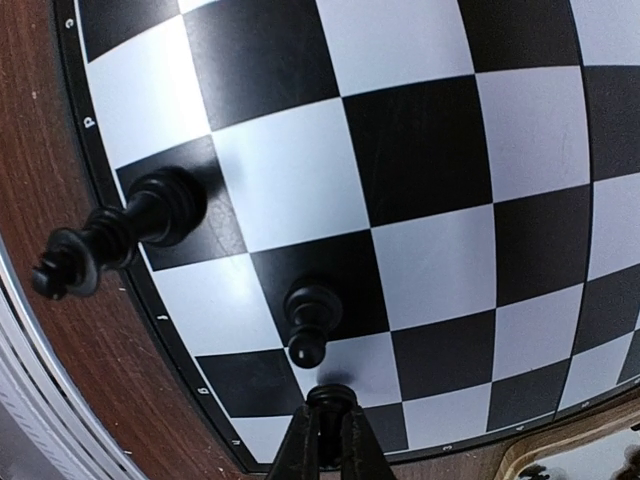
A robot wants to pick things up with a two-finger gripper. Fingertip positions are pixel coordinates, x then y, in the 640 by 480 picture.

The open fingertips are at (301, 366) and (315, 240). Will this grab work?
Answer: Yes

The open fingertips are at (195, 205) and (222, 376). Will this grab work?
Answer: No

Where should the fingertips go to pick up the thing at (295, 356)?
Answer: [[244, 301], [383, 309]]

